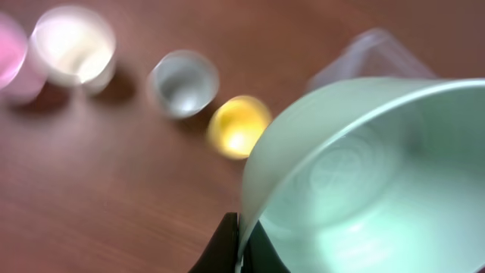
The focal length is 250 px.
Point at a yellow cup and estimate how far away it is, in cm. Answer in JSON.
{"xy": [241, 118], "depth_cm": 38.7}
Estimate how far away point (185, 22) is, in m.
0.402
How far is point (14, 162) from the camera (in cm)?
30.7
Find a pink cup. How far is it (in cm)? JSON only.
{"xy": [23, 75], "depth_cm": 31.3}
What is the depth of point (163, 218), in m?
0.358
